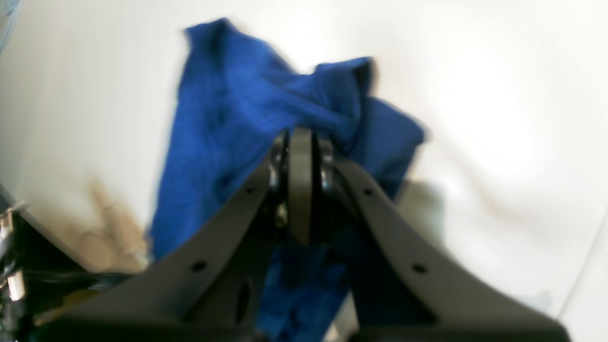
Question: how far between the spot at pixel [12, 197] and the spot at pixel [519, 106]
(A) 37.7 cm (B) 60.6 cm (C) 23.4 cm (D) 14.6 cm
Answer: (B) 60.6 cm

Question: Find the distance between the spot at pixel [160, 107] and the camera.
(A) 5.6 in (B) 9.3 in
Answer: (B) 9.3 in

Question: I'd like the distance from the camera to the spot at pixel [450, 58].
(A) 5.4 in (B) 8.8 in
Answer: (A) 5.4 in

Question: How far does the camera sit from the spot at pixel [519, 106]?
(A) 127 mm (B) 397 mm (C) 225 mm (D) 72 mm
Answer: (A) 127 mm

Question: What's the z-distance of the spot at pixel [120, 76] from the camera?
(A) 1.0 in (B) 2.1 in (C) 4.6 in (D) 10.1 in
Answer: (D) 10.1 in

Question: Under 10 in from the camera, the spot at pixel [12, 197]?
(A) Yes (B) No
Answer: (B) No

